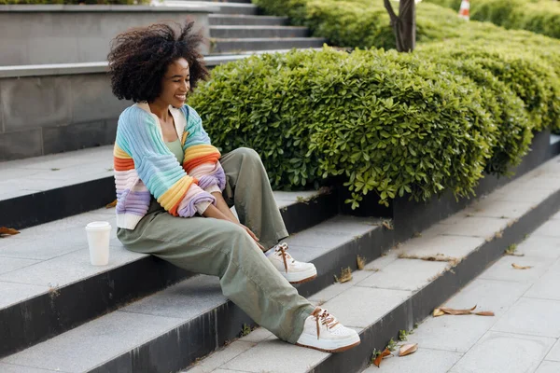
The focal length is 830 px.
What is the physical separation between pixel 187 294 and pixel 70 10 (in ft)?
14.9

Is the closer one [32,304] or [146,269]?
[32,304]

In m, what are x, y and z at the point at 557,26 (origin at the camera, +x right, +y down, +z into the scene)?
(4.87, -2.81, 14.55)

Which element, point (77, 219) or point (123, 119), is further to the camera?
point (77, 219)

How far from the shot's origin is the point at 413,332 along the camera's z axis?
15.5 feet

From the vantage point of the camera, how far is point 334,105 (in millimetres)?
5703

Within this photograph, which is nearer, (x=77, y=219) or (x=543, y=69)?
(x=77, y=219)

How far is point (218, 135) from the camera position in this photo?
6.10m

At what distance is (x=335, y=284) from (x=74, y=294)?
73.6 inches

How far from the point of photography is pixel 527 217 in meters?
6.98

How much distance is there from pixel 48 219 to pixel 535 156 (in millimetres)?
5993

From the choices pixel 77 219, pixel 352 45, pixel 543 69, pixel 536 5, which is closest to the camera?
pixel 77 219

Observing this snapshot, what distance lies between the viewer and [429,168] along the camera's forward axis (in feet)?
18.4

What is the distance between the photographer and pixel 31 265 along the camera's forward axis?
3.90 m

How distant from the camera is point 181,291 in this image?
4.12m

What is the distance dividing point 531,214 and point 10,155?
4.27 m

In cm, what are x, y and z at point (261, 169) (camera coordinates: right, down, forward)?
(-10, -9, 434)

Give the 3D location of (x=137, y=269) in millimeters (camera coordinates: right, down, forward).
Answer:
(-679, 398, 3955)

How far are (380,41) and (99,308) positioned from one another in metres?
8.98

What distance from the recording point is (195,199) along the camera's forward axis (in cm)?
393

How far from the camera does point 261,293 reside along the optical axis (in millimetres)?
3740

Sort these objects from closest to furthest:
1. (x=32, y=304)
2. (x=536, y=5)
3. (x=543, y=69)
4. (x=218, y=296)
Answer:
(x=32, y=304) → (x=218, y=296) → (x=543, y=69) → (x=536, y=5)

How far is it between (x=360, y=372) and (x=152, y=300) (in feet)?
3.59
